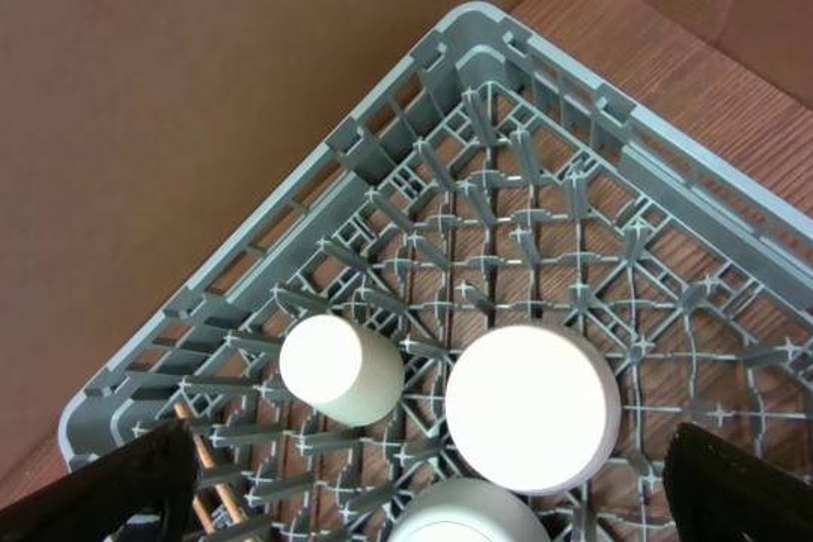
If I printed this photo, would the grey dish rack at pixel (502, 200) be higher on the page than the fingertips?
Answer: Yes.
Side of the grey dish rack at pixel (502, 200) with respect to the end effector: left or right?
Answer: Right.
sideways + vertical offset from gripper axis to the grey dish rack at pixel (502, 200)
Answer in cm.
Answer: Right 6.0 cm and down 5.0 cm.
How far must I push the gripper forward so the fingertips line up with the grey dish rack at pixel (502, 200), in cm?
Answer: 33.4 cm.
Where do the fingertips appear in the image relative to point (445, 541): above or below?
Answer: Above.
